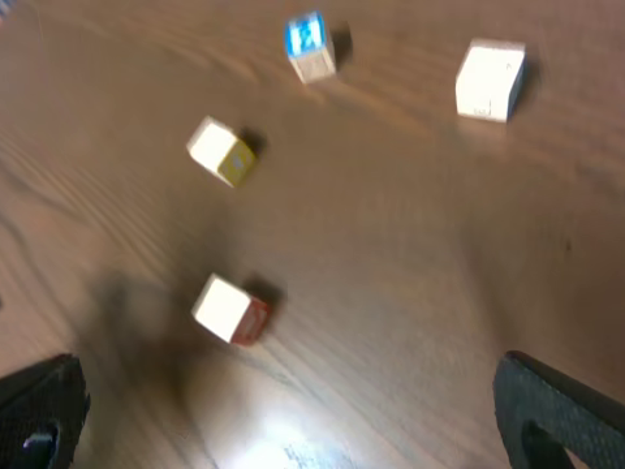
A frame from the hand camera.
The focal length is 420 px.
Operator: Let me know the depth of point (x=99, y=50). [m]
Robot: roughly 0.44 metres
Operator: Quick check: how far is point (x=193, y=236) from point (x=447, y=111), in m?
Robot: roughly 0.20 metres
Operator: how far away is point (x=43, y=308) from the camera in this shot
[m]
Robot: roughly 0.35 metres
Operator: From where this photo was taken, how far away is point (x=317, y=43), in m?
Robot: roughly 0.30 metres
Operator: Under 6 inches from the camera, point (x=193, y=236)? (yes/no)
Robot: no
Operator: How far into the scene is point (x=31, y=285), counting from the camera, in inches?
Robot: roughly 14 inches
